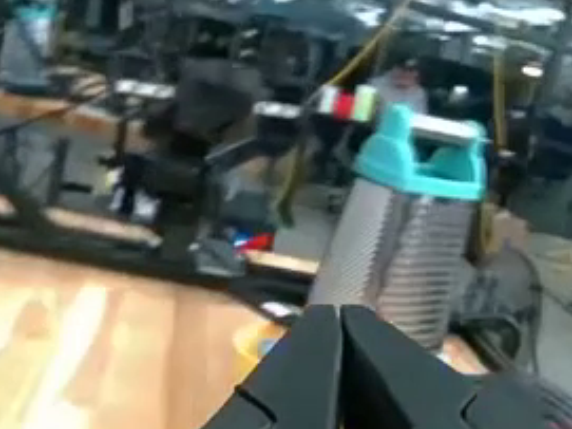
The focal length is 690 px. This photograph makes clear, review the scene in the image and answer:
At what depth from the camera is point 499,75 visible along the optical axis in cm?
466.9

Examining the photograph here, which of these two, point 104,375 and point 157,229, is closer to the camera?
point 104,375

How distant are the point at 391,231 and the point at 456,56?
4252 millimetres

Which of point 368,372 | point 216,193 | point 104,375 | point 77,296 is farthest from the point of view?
point 216,193

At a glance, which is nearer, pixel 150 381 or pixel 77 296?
pixel 150 381

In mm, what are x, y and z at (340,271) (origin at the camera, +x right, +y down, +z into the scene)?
(51, 53, 646)

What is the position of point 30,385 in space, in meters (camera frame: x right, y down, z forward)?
(-0.189, 0.127, 0.509)

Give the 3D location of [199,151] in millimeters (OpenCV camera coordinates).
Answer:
(-92, -67, 735)

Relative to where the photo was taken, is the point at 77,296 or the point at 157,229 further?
the point at 157,229

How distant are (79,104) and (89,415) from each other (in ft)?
4.555

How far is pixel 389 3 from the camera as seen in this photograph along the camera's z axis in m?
4.463

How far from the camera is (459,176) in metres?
0.654

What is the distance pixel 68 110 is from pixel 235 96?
114.5cm

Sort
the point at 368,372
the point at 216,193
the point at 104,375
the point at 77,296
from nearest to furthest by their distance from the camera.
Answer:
the point at 368,372 → the point at 104,375 → the point at 77,296 → the point at 216,193

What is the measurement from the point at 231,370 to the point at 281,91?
0.266 metres

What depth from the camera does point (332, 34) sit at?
14.628ft

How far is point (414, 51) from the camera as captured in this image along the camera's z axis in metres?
4.561

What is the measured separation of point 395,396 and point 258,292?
720 millimetres

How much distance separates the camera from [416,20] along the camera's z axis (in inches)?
177.91

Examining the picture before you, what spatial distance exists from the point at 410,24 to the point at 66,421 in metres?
4.382

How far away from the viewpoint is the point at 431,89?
463.5 cm

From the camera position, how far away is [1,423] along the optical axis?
458 mm

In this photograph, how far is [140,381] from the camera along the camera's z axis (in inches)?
21.82
